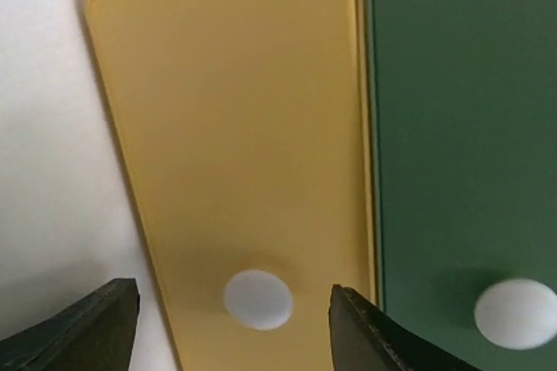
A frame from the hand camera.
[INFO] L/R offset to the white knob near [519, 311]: right by 7.5 centimetres
